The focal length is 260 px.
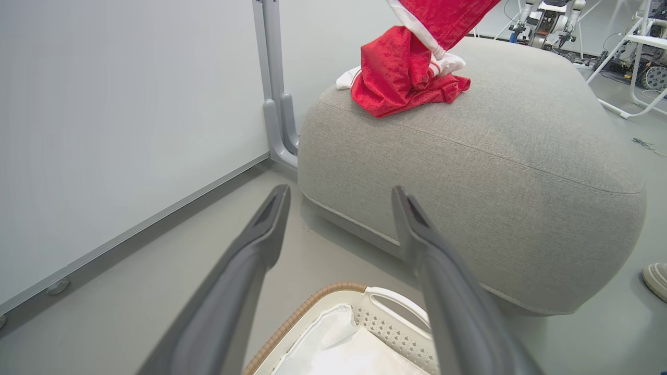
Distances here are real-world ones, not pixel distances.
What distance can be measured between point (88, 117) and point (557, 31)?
2.852 m

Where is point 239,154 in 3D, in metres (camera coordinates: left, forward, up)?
(0.239, 0.652, 0.065)

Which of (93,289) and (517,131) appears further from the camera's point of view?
(93,289)

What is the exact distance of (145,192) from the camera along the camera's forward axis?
48.9cm

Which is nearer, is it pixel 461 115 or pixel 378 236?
pixel 461 115

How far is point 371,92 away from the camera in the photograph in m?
0.402

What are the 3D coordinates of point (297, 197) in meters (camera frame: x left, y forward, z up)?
(0.095, 0.677, -0.047)

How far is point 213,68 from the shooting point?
0.509 meters

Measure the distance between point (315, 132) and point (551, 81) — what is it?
1.555 feet

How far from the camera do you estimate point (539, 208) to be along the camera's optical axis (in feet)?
1.017

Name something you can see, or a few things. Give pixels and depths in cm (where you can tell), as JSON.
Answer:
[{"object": "pale wall panel", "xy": [131, 104], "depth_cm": 41.2}, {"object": "grey seat", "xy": [469, 157], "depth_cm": 34.5}, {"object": "shoe", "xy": [656, 278]}, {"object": "basket", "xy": [388, 302], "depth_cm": 33.9}]

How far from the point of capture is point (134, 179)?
46.3 cm

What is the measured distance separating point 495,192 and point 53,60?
23.88 inches

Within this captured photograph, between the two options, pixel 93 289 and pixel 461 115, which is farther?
pixel 93 289

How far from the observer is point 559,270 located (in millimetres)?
320

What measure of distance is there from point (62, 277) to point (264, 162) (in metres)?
0.507

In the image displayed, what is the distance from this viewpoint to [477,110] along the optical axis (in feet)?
1.242

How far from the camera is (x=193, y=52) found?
0.464m
